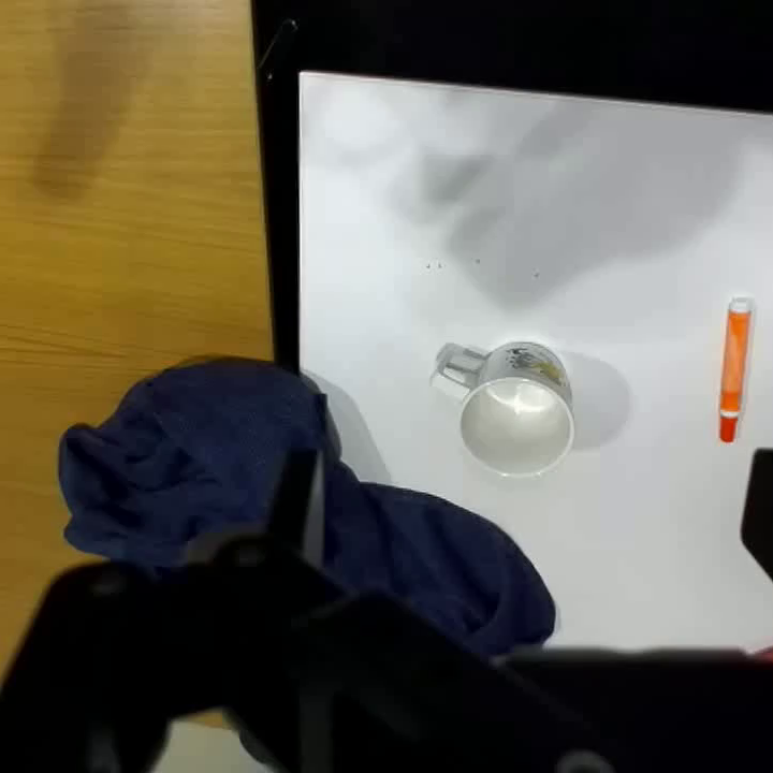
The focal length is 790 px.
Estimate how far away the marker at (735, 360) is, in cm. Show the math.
True size ~ 13.0 cm
Edges: (728, 443), (741, 297)
Size in pixels = sqrt((741 - 728)**2 + (443 - 297)**2) = 147 px
Depth = focal length * true size / size in pixels = 790 * 13.0 / 147 = 69.9 cm
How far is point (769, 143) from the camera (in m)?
0.580
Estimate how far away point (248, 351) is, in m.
0.767
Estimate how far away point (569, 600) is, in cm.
82.3
